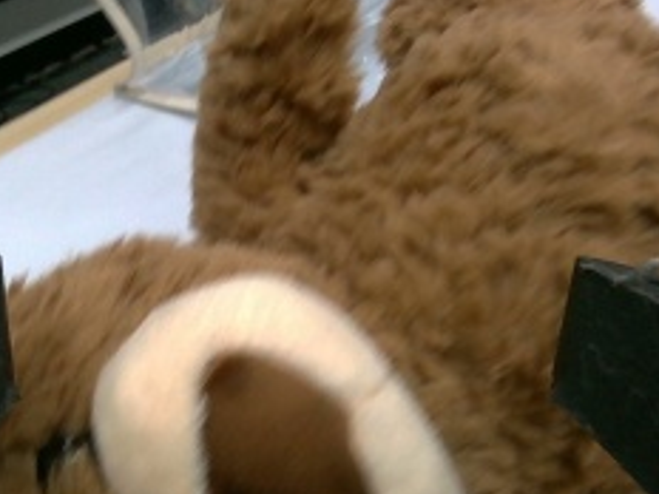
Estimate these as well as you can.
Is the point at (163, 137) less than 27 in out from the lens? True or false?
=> true
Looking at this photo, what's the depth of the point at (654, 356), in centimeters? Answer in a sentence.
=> From where the picture was taken, the point at (654, 356) is about 8.3 cm away.
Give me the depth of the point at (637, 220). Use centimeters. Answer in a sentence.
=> Seen from the camera, the point at (637, 220) lies at a depth of 13.2 cm.
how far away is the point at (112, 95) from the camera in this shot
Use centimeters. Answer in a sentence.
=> Seen from the camera, the point at (112, 95) lies at a depth of 43.7 cm.
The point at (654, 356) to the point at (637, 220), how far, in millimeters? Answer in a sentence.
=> The point at (654, 356) and the point at (637, 220) are 57 mm apart.
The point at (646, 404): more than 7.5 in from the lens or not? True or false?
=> false
